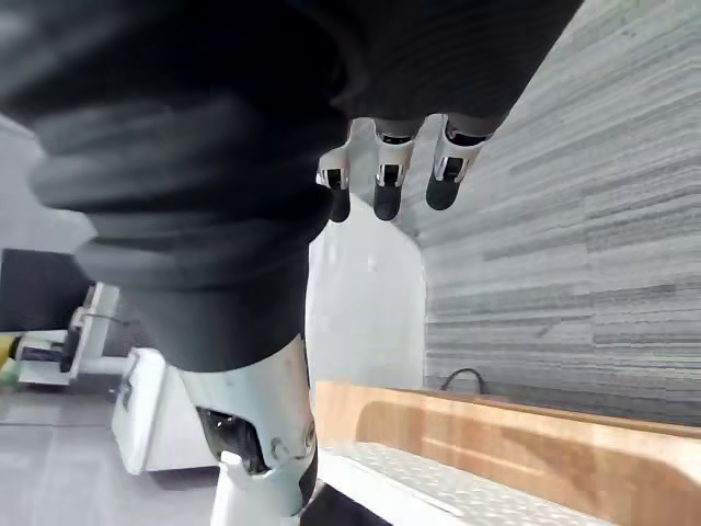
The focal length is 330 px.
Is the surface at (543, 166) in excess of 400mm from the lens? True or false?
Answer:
true
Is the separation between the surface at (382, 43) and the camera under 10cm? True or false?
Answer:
true
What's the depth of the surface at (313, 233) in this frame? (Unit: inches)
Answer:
2.6
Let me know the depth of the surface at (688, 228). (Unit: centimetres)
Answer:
50.0
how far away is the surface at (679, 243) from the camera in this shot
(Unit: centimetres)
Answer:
50.5
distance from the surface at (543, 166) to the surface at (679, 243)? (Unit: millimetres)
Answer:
288
